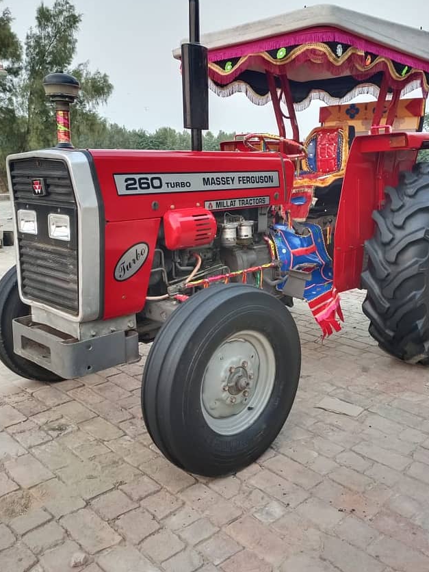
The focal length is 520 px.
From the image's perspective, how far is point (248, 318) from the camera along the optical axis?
8.04 ft

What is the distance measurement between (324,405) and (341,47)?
221 centimetres

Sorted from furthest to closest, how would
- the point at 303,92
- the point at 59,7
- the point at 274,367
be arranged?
the point at 59,7
the point at 303,92
the point at 274,367

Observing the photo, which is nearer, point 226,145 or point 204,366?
point 204,366

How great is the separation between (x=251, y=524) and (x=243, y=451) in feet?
1.21

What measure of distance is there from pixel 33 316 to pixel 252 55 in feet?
7.05

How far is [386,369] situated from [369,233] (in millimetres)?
985

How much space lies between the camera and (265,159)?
318cm

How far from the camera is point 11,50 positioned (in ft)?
63.6

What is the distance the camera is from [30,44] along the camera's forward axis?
21.8 metres

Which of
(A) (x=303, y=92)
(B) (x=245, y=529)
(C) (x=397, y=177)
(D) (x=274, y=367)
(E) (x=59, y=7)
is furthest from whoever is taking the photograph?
(E) (x=59, y=7)

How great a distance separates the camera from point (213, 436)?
238 centimetres

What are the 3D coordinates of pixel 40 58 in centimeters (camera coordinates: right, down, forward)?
(-739, -969, 2185)

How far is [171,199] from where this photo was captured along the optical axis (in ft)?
8.80

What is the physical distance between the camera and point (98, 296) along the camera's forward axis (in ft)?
8.19

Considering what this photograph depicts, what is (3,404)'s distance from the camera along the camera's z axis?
130 inches

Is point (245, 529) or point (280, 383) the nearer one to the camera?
point (245, 529)

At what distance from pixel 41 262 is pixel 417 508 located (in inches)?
84.3

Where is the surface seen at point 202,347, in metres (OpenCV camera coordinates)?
(-0.05, 0.27, 2.28)

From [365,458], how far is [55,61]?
23.0 m

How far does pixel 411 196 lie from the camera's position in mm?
3446

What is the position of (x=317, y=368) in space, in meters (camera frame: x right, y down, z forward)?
(0.74, 0.59, 3.74)

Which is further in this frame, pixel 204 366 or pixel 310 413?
pixel 310 413
